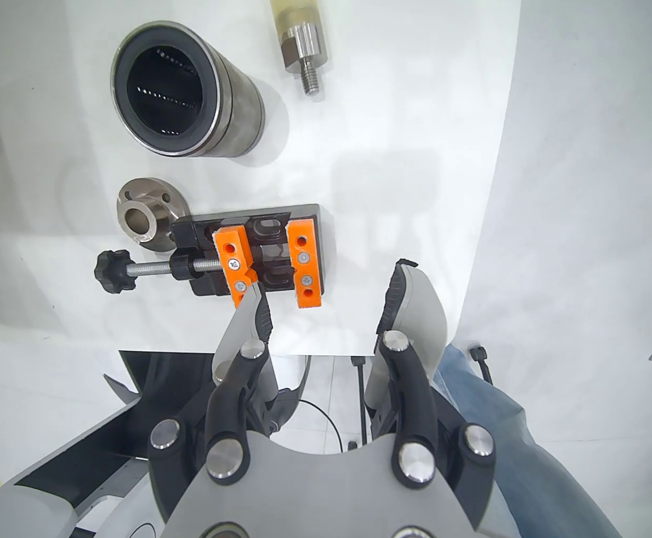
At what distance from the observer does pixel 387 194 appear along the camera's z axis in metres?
0.19

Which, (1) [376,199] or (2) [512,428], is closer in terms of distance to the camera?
(1) [376,199]

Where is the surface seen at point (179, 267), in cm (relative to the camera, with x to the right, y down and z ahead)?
(-10.3, 0.1, 17.6)

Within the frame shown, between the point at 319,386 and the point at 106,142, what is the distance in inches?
40.54

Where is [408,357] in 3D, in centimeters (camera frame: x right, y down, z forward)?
(2.5, 2.8, 7.8)

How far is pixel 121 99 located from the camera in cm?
10.8

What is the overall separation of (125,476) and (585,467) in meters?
1.77

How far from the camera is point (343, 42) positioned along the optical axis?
15.0 centimetres

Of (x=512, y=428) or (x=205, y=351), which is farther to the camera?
(x=512, y=428)

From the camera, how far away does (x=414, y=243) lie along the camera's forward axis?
19.9cm

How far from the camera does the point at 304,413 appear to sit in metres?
1.10

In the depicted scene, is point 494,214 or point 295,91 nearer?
point 295,91

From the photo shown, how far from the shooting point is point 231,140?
13.3 centimetres

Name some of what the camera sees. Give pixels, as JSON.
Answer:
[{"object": "mini vise", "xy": [253, 256]}]

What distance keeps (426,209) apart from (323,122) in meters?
0.10

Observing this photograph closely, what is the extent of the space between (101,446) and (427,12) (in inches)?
30.63

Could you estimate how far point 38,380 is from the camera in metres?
1.09

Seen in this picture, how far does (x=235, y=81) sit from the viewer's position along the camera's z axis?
0.12m
